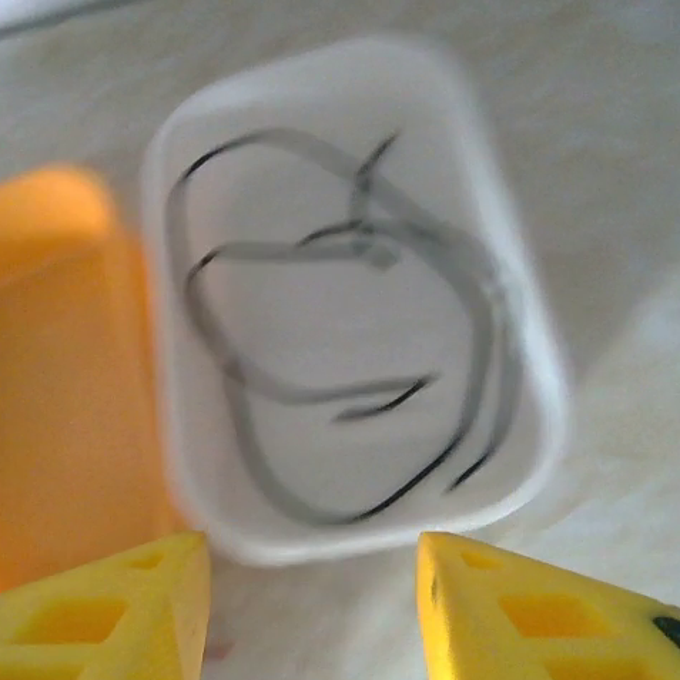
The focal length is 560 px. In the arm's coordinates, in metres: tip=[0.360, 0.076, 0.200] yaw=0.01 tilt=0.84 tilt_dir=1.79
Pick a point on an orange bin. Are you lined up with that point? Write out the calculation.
Orange bin: at (10, 441)
Where the gripper would land if it went straight down: (400, 561)
Offset right in the picture ~ -0.222 m
Offset up in the picture ~ 0.068 m
Picture right, in the arm's axes = (cos(yaw), sin(yaw)) = (cos(0.01), sin(0.01)) = (1.000, 0.010)
Picture up, in the arm's axes = (-sin(yaw), cos(yaw)) = (-0.010, 1.000)
Move = offset right * picture right + offset up * picture up = -0.222 * (1.000, 0.010) + 0.068 * (-0.010, 1.000) = (-0.223, 0.066) m
Target = tip + move = (0.360, 0.076) + (-0.223, 0.066) = (0.137, 0.142) m
Length of the move = sqrt((-0.223)**2 + 0.066**2) = 0.233 m
Lined up (within 0.02 m)? 0.233 >= 0.02, so no
